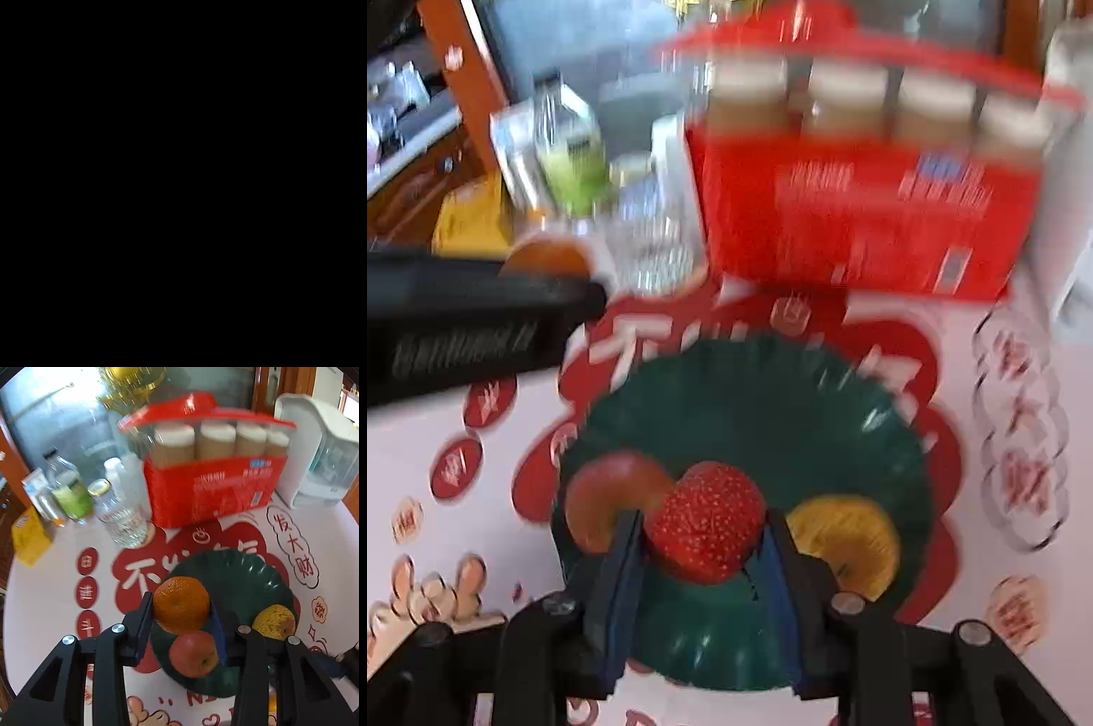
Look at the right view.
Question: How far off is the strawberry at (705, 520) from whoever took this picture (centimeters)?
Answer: 11.0 centimeters

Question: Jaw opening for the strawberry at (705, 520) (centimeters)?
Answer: 3.3 centimeters

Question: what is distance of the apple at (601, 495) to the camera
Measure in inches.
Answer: 8.9 inches

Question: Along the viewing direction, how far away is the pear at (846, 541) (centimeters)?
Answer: 19.5 centimeters

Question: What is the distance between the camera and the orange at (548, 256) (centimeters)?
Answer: 15.5 centimeters

